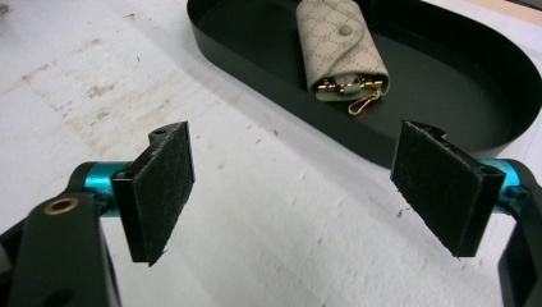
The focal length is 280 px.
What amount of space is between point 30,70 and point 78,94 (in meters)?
0.07

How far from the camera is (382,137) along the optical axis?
0.17 m

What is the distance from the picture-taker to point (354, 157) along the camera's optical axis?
18.9 centimetres

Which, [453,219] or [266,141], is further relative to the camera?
[266,141]

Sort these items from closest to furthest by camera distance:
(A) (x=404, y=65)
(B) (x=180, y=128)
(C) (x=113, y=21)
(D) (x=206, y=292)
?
(B) (x=180, y=128), (D) (x=206, y=292), (A) (x=404, y=65), (C) (x=113, y=21)

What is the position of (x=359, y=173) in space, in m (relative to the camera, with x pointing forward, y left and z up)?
(0.183, -0.059, -0.013)

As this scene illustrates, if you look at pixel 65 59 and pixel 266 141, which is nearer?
pixel 266 141

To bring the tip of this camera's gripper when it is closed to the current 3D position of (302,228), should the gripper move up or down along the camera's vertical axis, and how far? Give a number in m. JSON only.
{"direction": "down", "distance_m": 0.038}

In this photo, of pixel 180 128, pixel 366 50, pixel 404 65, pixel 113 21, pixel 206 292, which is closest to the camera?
pixel 180 128

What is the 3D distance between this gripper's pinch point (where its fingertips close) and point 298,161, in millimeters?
77

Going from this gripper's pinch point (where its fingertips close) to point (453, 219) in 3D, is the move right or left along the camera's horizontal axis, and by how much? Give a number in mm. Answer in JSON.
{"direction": "right", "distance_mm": 43}

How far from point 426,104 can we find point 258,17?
0.609 ft

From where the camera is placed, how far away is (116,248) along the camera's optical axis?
15.9cm

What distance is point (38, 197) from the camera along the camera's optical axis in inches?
7.05

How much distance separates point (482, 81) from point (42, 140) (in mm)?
350

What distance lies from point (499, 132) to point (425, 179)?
0.16m

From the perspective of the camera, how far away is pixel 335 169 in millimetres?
185

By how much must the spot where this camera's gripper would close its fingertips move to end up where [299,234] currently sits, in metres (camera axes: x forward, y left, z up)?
(0.049, -0.008, -0.041)

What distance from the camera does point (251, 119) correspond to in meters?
0.21

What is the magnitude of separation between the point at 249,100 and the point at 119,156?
0.10m

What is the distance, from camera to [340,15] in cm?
22.8

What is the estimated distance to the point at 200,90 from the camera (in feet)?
0.76

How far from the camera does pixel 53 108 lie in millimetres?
225

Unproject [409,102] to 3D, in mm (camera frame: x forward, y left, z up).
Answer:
(216, -109, 39)

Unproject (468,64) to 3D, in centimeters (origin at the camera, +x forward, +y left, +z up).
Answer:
(23.9, -17.2, 7.7)

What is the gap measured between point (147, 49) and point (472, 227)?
0.929 ft
